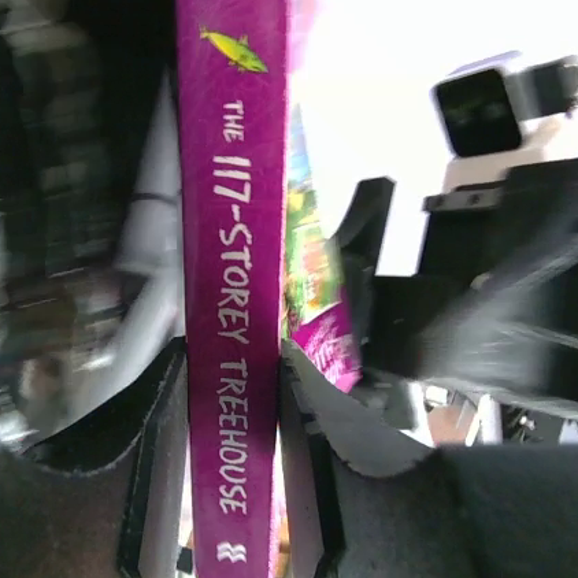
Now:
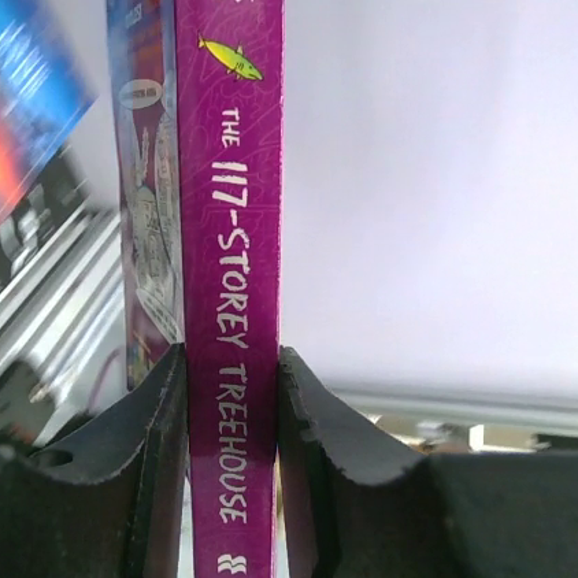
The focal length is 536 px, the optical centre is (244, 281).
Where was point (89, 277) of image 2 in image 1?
hidden
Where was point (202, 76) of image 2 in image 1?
moved
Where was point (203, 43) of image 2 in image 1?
moved
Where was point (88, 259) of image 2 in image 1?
hidden
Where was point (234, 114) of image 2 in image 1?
moved
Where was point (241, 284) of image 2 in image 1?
moved
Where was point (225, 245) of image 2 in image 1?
moved
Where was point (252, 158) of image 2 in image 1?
moved
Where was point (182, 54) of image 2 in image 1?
moved
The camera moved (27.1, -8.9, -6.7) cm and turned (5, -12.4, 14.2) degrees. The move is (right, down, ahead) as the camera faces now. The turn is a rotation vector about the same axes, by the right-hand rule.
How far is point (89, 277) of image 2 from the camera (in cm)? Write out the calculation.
Same point in image 1: hidden, so can't triangulate
Estimated depth ≈ 57.1 cm
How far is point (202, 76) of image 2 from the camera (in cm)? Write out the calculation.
Same point in image 1: it moved, so can't triangulate
Estimated depth ≈ 10.9 cm
